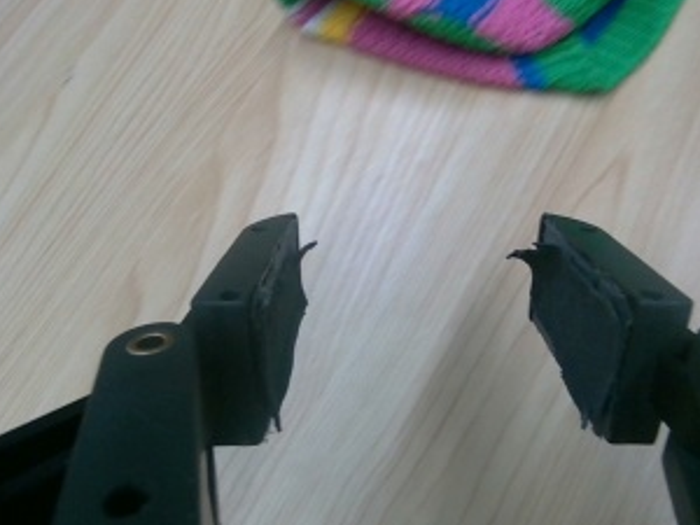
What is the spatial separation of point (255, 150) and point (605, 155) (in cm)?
12.0

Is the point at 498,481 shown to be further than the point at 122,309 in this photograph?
No

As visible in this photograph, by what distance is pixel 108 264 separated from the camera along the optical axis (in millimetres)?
187

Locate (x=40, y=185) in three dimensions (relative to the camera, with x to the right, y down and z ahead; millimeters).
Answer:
(-126, -32, 214)

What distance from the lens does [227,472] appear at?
0.147m

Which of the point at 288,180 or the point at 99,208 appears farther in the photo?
the point at 99,208

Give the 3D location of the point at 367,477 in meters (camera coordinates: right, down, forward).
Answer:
(0.005, 0.058, 0.136)

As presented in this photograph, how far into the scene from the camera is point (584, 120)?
15.7 cm

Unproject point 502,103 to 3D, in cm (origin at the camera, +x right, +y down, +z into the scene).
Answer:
(5.2, -5.3, 16.7)

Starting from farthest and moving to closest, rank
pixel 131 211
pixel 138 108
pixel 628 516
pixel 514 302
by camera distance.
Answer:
pixel 138 108 > pixel 131 211 > pixel 514 302 > pixel 628 516

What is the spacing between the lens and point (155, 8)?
23.9 centimetres

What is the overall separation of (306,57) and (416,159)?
0.068m

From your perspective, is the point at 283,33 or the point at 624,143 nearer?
the point at 624,143

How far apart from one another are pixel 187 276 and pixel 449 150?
0.098 metres

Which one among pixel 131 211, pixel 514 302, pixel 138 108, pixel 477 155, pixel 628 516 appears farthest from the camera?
pixel 138 108

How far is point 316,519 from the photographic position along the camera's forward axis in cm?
13.6

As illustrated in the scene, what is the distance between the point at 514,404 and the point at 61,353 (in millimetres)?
149

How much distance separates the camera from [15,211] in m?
0.213

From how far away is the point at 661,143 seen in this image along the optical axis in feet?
0.482

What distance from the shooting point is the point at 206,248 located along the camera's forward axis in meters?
0.178

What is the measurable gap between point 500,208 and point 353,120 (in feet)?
0.207

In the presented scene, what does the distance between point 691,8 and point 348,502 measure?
0.191m

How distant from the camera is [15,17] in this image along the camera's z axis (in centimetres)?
26.8
